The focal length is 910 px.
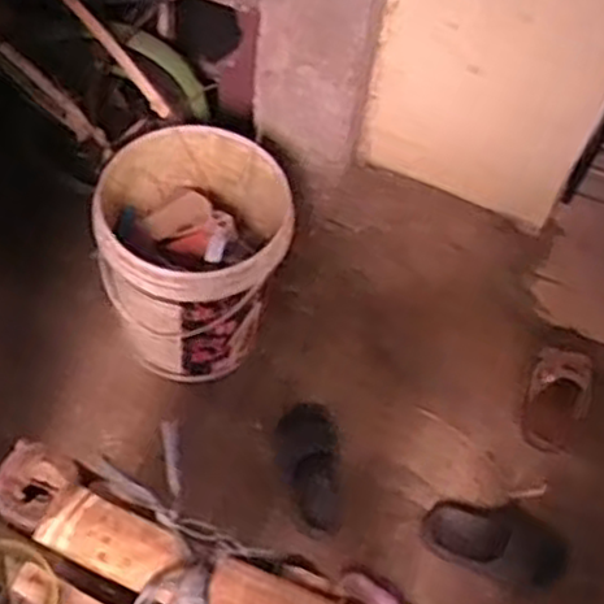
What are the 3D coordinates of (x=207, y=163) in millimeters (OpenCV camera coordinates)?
(-163, -238, 1543)

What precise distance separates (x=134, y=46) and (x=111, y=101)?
0.625ft

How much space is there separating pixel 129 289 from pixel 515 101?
776mm

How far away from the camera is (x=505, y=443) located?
1651 millimetres

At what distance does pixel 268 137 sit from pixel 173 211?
0.941 ft

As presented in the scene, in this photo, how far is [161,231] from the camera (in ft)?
4.92

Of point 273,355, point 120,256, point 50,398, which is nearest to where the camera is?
point 120,256

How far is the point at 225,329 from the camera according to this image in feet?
4.98

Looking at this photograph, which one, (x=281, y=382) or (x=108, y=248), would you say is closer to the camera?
(x=108, y=248)

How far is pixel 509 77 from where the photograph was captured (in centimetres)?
164.0

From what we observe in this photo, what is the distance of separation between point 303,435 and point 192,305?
12.85 inches

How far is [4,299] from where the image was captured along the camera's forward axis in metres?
1.78

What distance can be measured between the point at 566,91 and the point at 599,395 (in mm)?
541

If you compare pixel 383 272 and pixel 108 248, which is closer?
pixel 108 248

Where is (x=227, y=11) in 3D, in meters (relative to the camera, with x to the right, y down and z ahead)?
(-0.133, -0.526, 1.616)

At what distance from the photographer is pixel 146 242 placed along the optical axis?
1483 millimetres

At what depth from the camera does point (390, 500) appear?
1588 millimetres

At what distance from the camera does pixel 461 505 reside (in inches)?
62.99

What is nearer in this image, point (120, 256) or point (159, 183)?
point (120, 256)

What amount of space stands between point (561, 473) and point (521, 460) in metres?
0.07

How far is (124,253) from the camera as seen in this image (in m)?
1.36

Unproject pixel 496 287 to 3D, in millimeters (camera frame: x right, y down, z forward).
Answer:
(374, -30, 1830)

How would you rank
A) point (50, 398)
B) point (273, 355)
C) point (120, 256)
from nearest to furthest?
point (120, 256)
point (50, 398)
point (273, 355)
